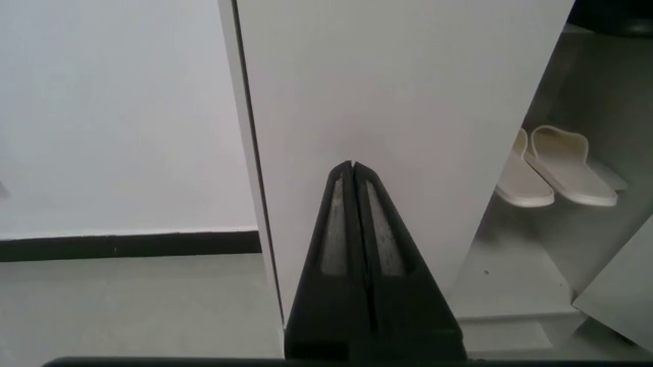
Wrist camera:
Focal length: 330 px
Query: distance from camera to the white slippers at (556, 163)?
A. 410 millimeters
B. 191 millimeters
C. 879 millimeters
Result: A.
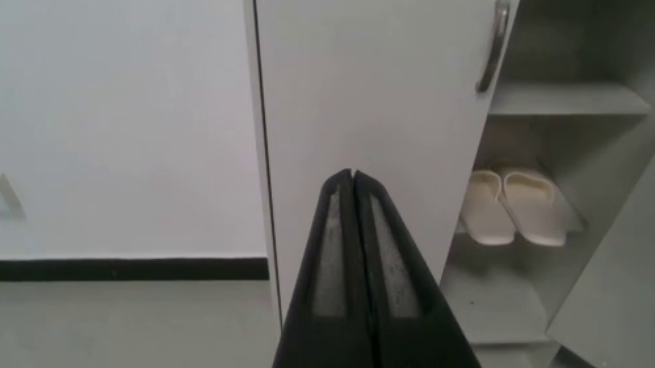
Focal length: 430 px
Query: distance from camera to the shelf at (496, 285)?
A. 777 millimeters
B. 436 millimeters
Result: A.
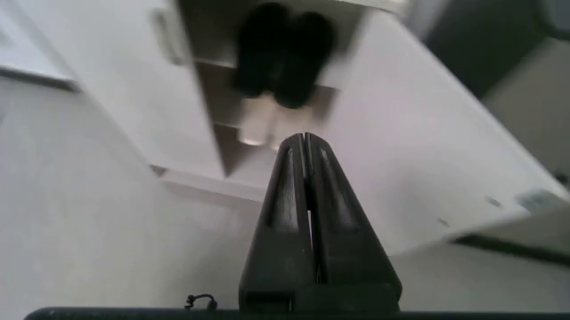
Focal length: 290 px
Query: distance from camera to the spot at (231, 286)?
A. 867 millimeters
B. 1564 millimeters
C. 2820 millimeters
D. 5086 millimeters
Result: A.
